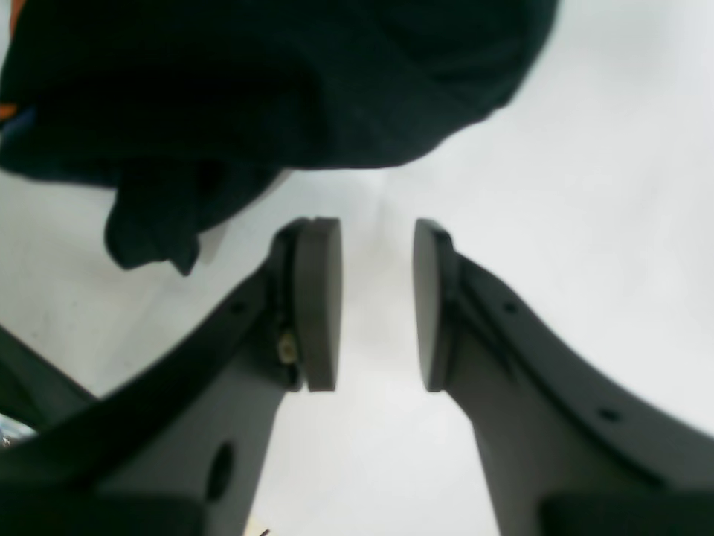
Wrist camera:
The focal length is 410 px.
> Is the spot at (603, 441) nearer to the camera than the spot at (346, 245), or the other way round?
spot at (603, 441)
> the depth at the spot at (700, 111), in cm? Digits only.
15
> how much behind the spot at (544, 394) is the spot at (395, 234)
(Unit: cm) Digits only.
13
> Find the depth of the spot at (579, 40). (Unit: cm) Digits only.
16
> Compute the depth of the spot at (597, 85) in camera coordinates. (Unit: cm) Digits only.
16
